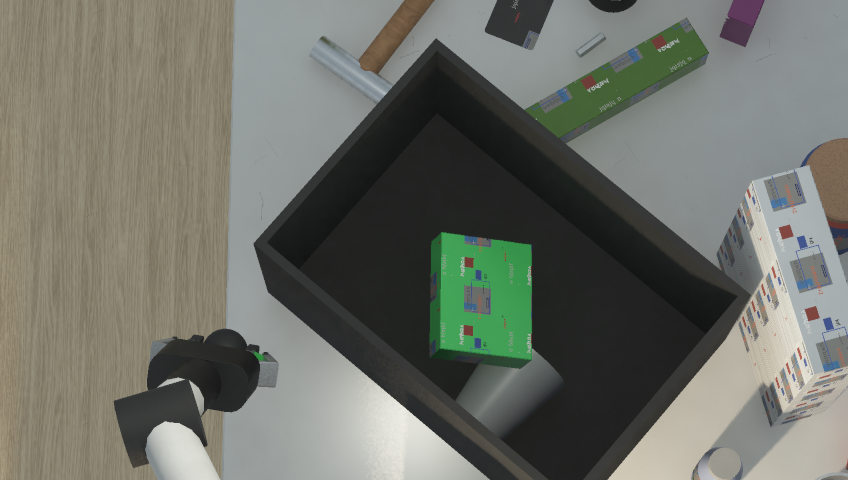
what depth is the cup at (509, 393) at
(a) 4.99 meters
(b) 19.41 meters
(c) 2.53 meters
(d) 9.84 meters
c
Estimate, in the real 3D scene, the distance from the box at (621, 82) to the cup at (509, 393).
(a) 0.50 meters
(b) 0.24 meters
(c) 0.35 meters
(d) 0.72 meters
c
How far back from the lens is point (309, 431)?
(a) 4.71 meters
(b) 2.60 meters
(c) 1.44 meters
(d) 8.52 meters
b
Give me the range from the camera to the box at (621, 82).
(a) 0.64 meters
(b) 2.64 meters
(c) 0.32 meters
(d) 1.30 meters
b
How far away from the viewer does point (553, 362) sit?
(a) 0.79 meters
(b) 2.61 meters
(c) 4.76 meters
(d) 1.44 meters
b
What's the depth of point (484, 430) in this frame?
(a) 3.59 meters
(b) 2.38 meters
b
